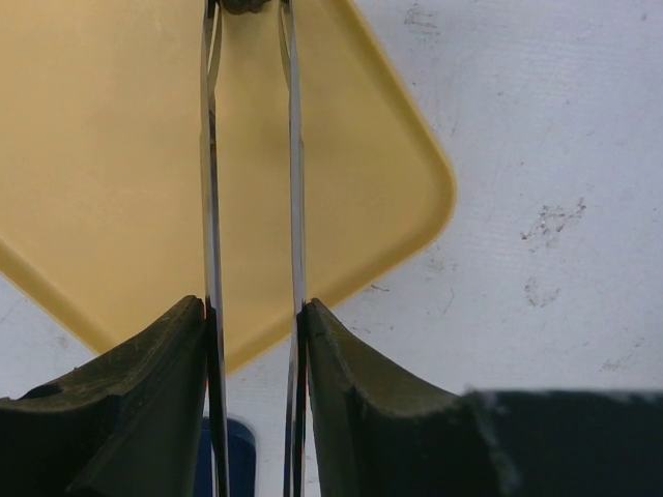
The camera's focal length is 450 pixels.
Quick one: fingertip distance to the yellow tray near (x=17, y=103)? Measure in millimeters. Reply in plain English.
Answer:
The yellow tray near (x=17, y=103) is located 163 millimetres from the end effector's fingertips.
